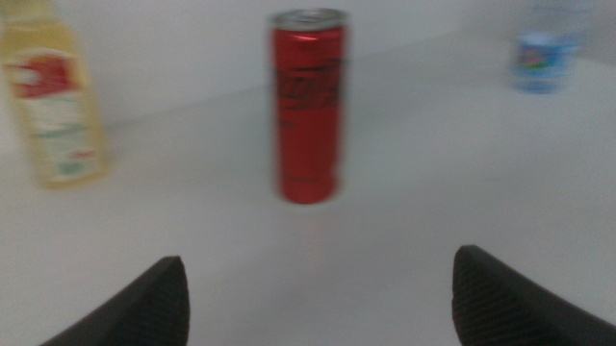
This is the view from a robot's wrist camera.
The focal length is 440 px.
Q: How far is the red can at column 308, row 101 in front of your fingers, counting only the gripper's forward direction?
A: 20.6 centimeters
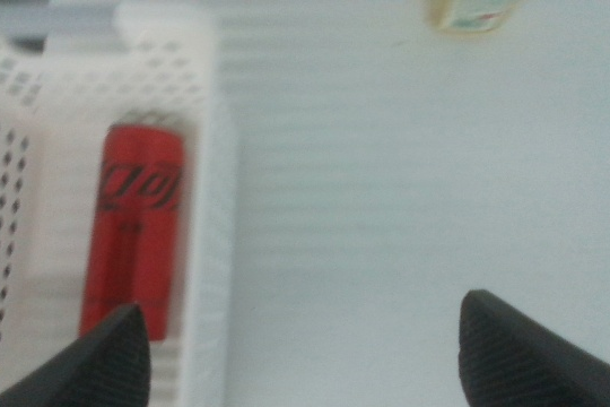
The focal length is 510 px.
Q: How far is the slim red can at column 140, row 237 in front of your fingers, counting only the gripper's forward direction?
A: 19.2 centimeters
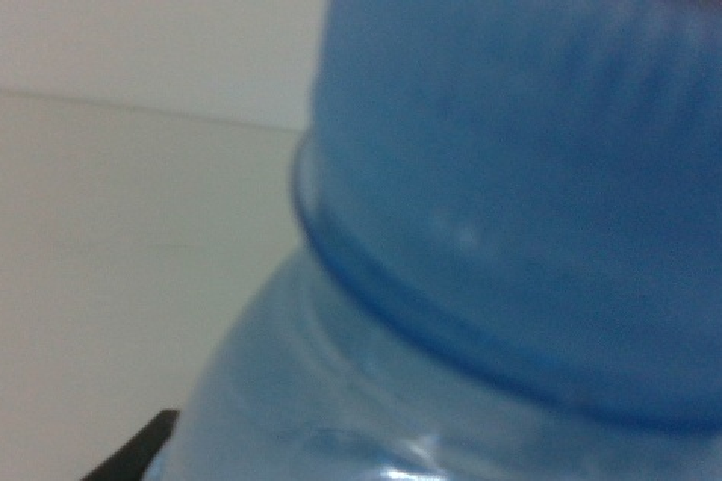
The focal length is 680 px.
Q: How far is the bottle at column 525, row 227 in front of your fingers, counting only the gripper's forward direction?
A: 19.1 centimeters
